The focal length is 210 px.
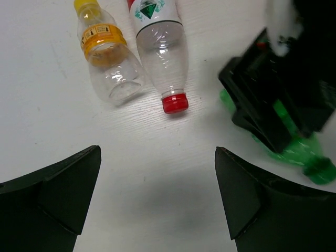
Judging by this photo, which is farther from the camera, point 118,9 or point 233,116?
point 118,9

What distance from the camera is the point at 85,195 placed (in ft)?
0.403

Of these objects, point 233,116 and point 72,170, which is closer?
point 72,170

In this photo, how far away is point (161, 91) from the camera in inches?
10.31

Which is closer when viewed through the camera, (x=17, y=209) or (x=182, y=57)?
(x=17, y=209)

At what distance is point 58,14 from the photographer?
310mm

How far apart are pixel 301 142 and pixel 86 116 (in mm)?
280

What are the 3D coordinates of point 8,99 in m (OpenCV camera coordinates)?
(-0.237, -0.043, 0.312)

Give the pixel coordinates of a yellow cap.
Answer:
(84, 4)

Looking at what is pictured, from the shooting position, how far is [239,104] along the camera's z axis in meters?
0.189

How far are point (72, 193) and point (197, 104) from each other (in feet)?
0.714

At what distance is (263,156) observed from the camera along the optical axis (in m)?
0.279

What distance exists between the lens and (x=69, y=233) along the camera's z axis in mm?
103

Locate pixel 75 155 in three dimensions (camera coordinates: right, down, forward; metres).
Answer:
(-0.052, 0.016, 0.121)

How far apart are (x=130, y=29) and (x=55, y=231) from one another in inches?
11.18

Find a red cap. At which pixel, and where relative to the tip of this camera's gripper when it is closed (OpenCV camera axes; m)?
(175, 103), offset (0.019, -0.046, 0.103)

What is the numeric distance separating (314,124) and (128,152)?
0.219m

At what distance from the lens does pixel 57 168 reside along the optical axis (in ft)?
0.323

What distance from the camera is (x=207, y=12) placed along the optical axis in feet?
0.961
